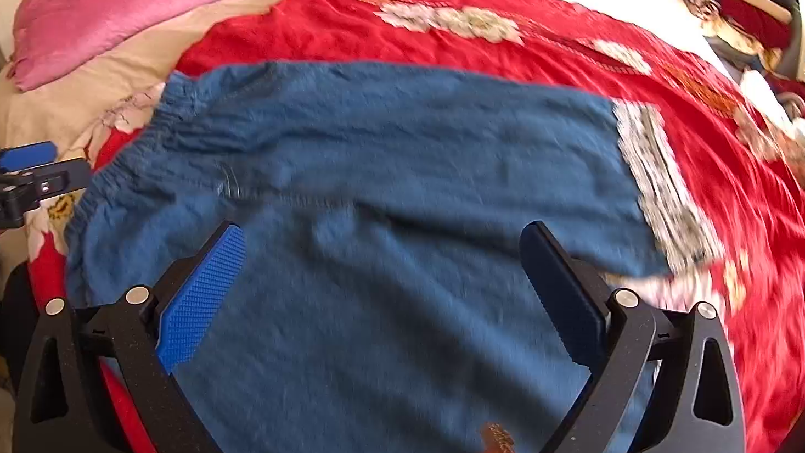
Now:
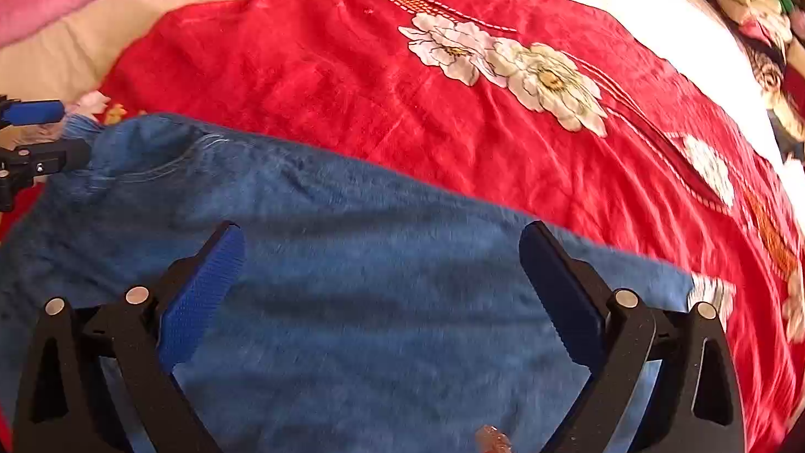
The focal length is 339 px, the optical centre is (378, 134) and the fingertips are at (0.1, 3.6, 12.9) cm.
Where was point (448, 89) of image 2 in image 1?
[411, 34]
